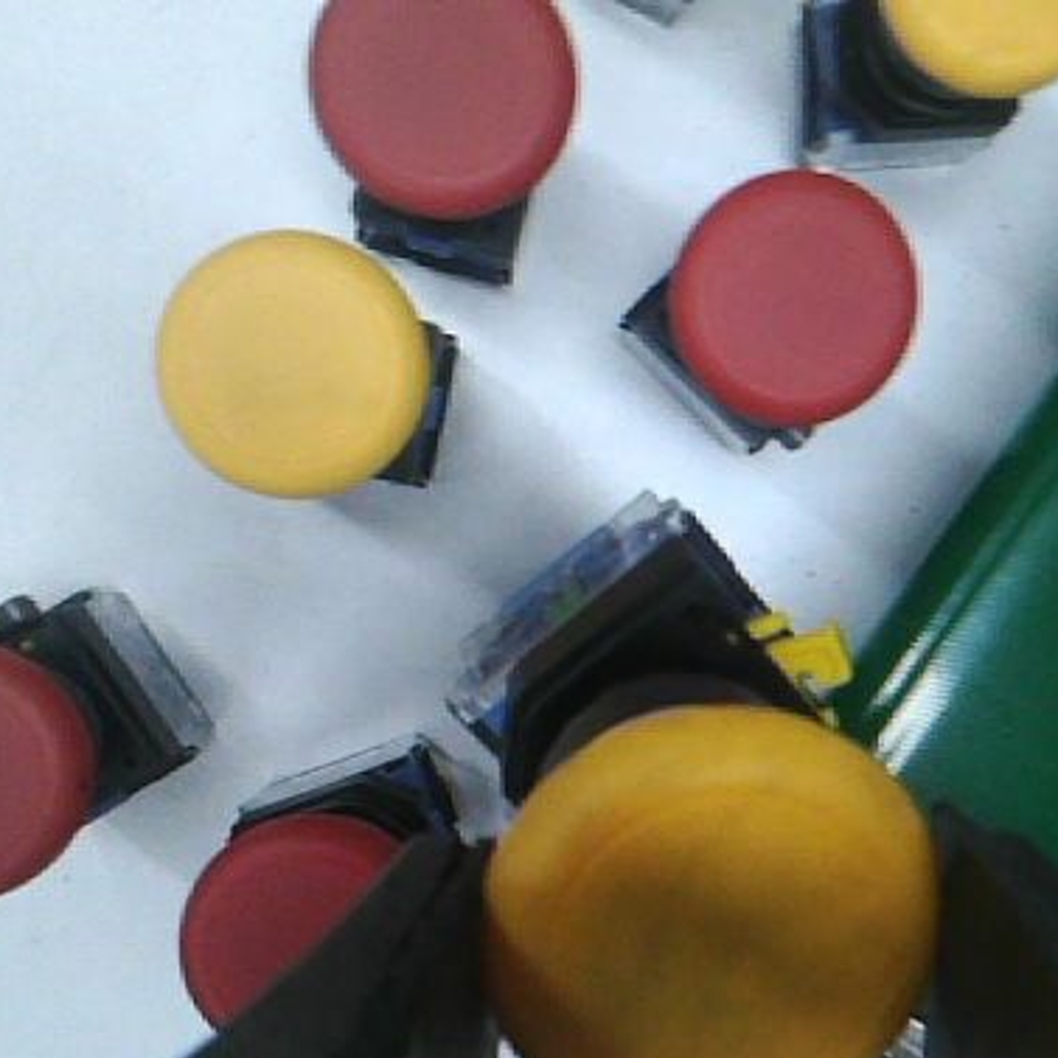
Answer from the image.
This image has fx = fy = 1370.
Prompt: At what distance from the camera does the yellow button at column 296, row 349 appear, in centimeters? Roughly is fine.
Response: The depth is 20 centimeters.

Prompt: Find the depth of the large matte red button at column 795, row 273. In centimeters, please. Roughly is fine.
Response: Close to 21 centimeters.

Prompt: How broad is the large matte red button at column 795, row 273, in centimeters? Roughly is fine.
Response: It measures about 4 centimeters.

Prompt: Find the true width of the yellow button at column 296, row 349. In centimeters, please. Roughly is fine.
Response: Something like 4 centimeters.

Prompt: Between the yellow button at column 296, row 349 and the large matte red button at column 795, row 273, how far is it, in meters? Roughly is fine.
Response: Close to 0.07 meters.

